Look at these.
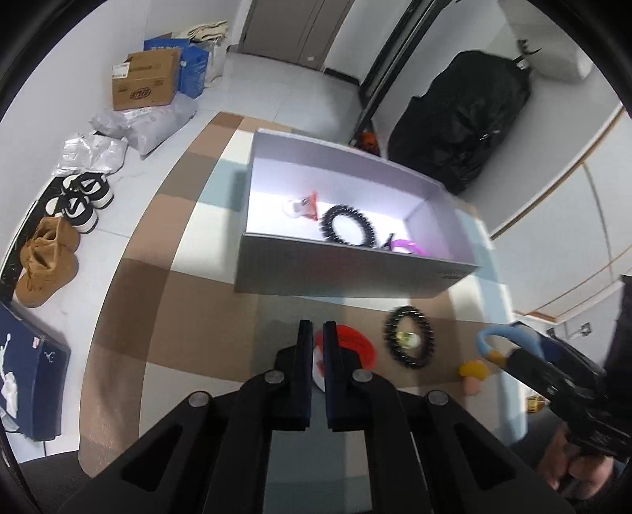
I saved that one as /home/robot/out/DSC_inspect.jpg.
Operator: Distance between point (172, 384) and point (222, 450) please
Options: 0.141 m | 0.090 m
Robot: 0.090 m
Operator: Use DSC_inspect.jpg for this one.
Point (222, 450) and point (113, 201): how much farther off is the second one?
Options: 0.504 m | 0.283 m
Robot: 0.504 m
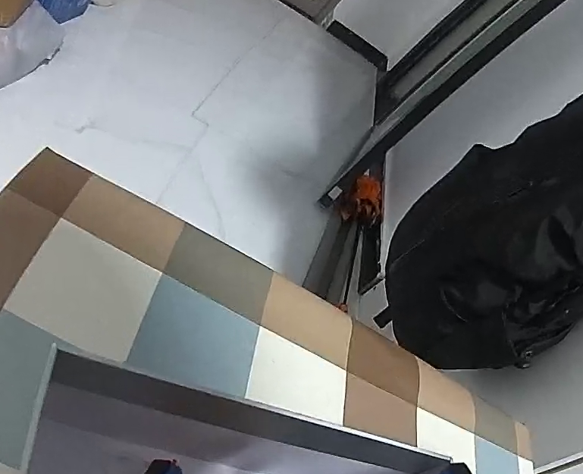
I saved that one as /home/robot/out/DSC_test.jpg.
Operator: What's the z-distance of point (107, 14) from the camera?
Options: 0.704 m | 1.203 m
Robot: 1.203 m
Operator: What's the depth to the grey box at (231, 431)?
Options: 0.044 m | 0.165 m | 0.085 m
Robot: 0.165 m
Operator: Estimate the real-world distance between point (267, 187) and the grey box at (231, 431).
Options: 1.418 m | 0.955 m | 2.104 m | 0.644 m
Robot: 0.955 m
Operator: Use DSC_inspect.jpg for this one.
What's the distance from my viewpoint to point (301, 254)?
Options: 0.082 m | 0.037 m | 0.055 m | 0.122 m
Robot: 0.122 m
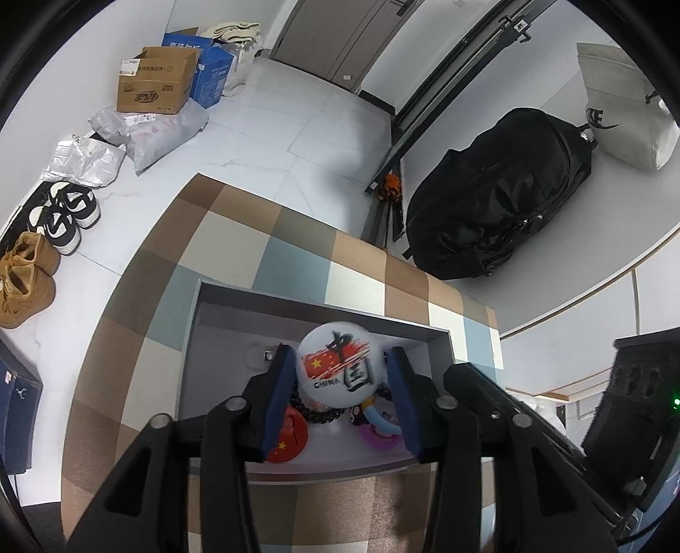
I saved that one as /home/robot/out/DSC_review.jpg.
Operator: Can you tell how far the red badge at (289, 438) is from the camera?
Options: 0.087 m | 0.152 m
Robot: 0.152 m
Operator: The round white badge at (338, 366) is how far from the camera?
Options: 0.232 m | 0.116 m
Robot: 0.116 m
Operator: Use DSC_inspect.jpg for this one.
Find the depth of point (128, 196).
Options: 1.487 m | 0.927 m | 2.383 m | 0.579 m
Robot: 0.579 m
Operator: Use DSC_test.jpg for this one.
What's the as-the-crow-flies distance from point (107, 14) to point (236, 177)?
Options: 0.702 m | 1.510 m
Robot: 0.702 m
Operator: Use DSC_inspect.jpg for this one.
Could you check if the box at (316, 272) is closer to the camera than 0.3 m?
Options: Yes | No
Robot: Yes
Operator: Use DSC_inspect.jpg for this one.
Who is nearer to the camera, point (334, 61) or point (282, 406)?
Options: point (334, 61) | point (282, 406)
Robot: point (282, 406)
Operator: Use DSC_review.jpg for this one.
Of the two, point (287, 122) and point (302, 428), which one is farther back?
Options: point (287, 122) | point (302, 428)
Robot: point (287, 122)
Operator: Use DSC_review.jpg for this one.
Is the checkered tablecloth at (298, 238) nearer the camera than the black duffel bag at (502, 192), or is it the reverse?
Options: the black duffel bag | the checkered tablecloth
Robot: the checkered tablecloth
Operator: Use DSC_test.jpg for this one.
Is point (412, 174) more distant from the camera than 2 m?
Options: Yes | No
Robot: No
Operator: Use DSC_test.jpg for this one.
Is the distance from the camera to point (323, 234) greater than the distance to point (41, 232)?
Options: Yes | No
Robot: Yes
